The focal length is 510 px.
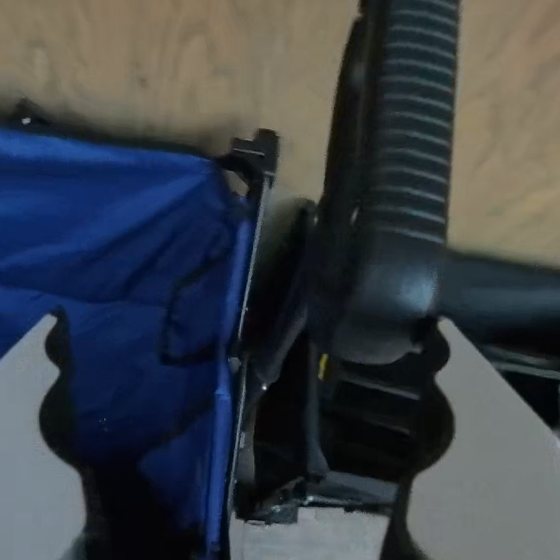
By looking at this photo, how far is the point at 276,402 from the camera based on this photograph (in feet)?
2.447

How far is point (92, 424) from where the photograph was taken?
78.2 cm

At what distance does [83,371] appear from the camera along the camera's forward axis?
0.817m

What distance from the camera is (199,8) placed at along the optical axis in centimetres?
54.6

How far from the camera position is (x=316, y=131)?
681 millimetres

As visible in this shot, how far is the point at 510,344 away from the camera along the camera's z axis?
101.9cm

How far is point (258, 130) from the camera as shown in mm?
618

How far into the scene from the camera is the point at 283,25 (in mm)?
561

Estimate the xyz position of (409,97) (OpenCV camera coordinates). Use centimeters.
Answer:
(3.7, -5.2, 16.5)

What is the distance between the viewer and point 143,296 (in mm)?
859

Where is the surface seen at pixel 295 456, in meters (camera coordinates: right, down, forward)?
(0.018, 0.233, 0.634)

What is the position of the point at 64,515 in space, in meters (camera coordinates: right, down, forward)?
(-0.031, 0.034, 0.067)
